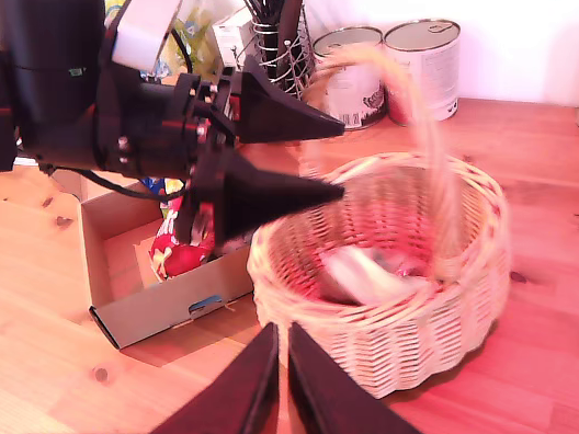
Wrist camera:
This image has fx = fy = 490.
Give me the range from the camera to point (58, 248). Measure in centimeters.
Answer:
About 66.6 centimeters
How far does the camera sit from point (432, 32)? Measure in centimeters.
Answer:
About 69.3 centimeters
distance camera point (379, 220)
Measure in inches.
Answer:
About 19.7 inches
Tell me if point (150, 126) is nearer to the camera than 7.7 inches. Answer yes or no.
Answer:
No
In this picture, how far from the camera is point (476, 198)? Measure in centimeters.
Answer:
About 41.5 centimeters
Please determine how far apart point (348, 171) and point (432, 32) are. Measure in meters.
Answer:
About 0.333 meters
